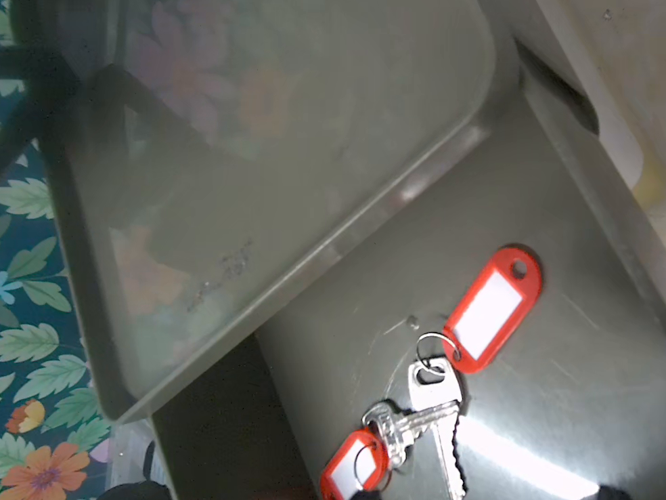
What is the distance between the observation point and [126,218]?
0.20 m

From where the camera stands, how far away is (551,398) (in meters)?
0.14

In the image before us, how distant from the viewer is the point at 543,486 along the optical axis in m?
0.14

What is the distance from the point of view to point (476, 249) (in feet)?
0.52

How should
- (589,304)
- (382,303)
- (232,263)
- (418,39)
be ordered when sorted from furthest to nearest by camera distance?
1. (382,303)
2. (232,263)
3. (589,304)
4. (418,39)

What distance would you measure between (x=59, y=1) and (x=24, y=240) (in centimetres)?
48.9

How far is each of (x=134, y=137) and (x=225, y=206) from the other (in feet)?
0.20

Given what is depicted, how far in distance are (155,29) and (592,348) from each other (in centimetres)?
17.7

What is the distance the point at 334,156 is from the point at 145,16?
0.343 feet

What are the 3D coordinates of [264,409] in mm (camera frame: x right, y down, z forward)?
(-28, 70, 231)

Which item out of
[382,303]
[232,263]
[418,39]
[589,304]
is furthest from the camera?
[382,303]

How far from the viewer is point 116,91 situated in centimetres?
20.1

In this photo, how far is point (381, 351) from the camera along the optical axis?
191 millimetres

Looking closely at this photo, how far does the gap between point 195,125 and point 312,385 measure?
116mm

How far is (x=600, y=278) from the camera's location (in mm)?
125

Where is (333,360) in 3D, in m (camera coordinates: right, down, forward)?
(0.002, 0.046, 0.212)

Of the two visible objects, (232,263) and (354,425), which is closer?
(232,263)

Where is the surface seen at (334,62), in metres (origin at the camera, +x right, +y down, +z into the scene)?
(0.002, -0.043, 0.119)

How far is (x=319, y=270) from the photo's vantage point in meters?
0.13

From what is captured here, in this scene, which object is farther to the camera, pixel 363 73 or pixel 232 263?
pixel 232 263

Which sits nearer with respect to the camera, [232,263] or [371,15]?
[371,15]

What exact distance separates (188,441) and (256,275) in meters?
0.10

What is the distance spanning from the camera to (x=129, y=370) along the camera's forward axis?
200mm
